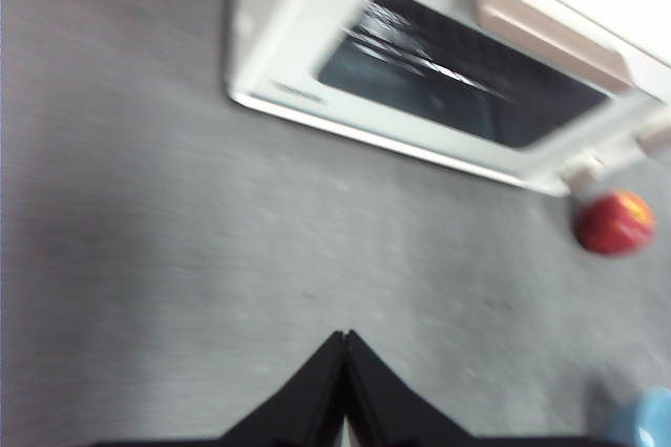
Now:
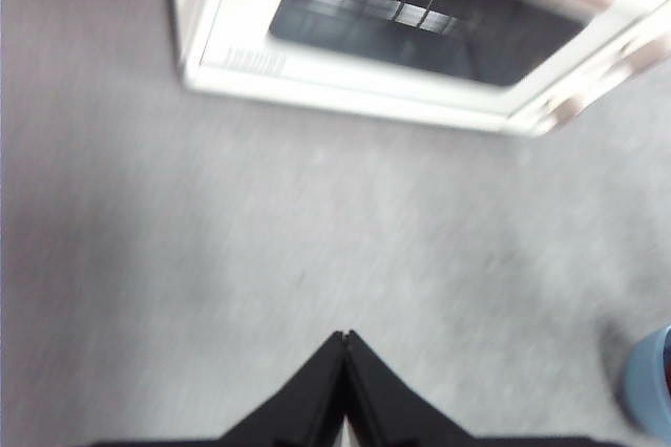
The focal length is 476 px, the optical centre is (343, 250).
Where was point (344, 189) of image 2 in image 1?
[361, 218]
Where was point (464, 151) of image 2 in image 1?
[478, 199]
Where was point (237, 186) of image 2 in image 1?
[262, 201]
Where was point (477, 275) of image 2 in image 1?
[475, 319]
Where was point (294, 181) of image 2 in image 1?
[315, 204]
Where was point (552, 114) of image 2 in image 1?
[566, 177]
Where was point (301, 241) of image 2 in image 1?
[314, 262]
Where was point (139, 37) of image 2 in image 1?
[194, 52]
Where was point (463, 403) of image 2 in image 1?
hidden
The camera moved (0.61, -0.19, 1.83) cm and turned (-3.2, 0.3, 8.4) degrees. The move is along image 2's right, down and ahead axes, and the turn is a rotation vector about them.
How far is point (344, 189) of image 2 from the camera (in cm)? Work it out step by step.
In image 1: (361, 218)
Lens distortion: small
Without the rotation = (361, 218) rotated by (3.2, -0.3, -8.4) degrees = (352, 189)
Shift in x = 352 − 344 = 8 px, too small to triangulate
Depth by eye ≈ 39.4 cm
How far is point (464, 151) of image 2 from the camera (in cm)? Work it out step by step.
In image 1: (478, 199)
Lens distortion: small
Without the rotation = (478, 199) rotated by (3.2, -0.3, -8.4) degrees = (466, 153)
Shift in x = 466 − 464 = 2 px, too small to triangulate
Depth by eye ≈ 48.1 cm
